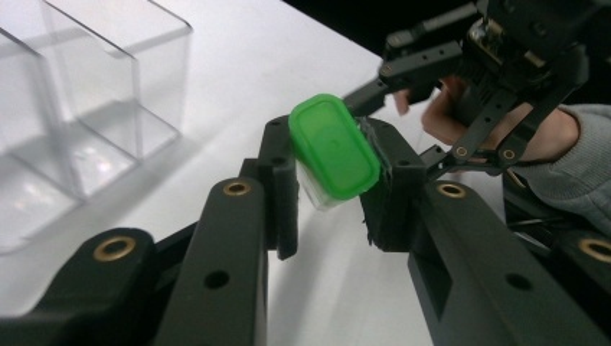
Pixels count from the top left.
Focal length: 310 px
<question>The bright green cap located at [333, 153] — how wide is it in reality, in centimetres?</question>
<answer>1.7</answer>
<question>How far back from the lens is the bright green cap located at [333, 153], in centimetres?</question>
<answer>8.4</answer>
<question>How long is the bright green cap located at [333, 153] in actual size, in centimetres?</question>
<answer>2.9</answer>
